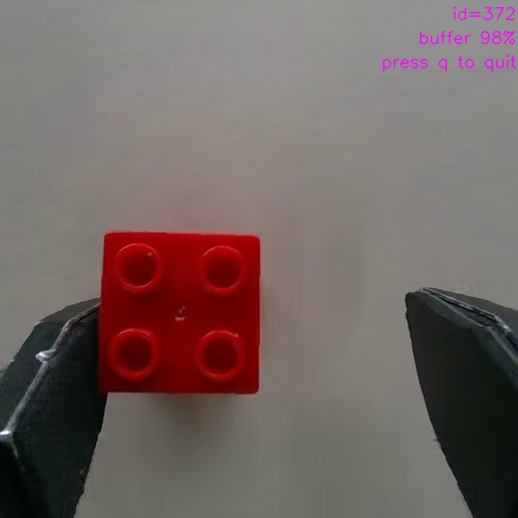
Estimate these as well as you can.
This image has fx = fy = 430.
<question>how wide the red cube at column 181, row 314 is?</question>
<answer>roughly 32 mm</answer>
